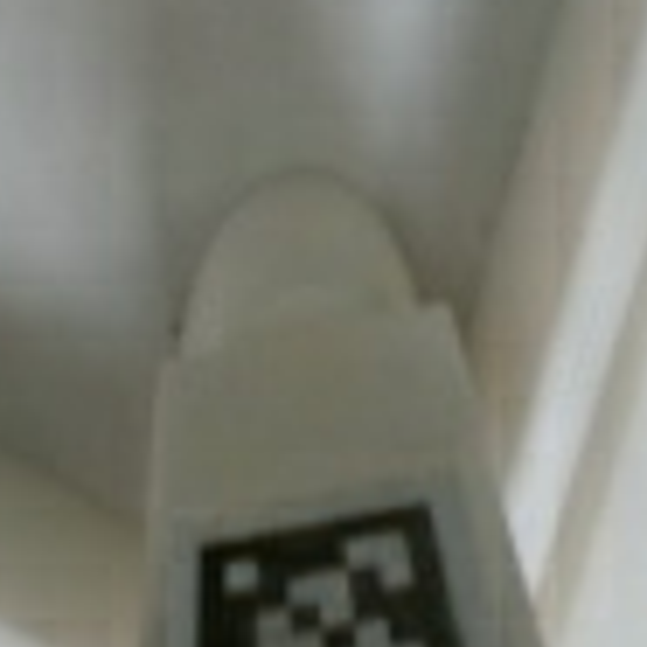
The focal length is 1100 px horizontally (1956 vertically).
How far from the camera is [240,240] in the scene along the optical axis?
0.137 m

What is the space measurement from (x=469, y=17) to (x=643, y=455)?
38 millimetres

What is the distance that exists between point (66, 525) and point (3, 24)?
3.7cm

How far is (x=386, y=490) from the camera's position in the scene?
0.096 metres

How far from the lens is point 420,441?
0.328 feet

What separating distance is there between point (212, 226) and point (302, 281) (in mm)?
23

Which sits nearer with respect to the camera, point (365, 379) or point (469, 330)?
point (365, 379)

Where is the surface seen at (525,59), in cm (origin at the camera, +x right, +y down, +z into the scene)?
(2.5, -1.9, 14.3)

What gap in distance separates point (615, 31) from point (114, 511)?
73mm

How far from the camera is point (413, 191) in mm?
145

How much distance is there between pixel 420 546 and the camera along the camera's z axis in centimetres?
9.0

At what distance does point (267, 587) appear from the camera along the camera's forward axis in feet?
0.290

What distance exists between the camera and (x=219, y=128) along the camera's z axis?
0.141 meters

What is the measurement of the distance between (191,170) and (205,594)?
5.9 cm

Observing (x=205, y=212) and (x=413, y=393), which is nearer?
(x=413, y=393)

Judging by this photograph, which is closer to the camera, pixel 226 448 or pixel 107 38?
pixel 226 448

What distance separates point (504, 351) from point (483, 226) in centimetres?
1.6

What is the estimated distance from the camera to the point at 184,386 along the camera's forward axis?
0.110 meters

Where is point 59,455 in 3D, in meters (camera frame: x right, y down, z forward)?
(-0.036, 0.010, 0.147)

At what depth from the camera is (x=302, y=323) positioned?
11.7 centimetres

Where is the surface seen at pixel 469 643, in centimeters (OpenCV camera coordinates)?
(1.1, 1.3, 8.2)
